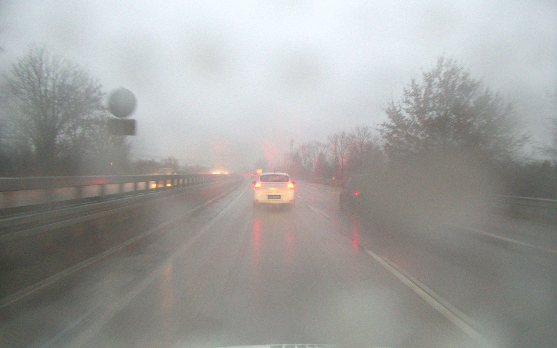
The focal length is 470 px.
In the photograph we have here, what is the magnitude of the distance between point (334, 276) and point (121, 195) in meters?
7.42

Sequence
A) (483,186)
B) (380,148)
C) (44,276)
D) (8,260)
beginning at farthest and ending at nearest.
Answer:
(483,186) → (380,148) → (8,260) → (44,276)

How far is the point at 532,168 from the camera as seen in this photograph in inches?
985

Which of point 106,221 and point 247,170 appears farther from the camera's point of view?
point 247,170

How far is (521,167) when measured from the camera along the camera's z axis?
24.7 metres

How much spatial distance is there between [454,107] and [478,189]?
19.4 ft

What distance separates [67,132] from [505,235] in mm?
42114

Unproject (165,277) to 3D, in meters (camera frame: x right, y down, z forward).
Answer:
(-1.65, 1.43, 6.58)

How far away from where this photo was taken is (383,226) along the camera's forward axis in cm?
1733

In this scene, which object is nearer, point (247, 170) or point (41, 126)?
point (247, 170)

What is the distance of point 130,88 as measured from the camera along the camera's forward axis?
12.3m

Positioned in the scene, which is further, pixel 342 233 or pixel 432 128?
pixel 432 128

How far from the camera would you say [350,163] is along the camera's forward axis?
1765cm

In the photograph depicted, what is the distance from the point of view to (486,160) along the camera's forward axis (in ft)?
107

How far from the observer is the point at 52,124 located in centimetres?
4393

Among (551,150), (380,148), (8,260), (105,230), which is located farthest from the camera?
(551,150)

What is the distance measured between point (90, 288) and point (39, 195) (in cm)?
262

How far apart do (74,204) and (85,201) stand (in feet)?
0.83

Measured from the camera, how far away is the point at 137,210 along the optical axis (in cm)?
1369

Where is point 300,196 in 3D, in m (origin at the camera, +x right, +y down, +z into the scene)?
(0.68, 0.94, 18.20)

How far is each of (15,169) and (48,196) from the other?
3519 cm

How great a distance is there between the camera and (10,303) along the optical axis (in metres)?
5.01

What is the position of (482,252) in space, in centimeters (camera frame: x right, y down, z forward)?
(395, 153, 928)
